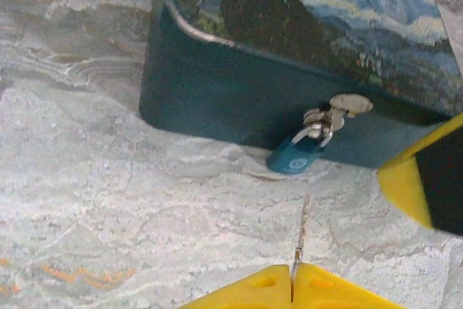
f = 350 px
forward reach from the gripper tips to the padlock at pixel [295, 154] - 95 mm.
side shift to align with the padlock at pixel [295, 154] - Right 5 mm.
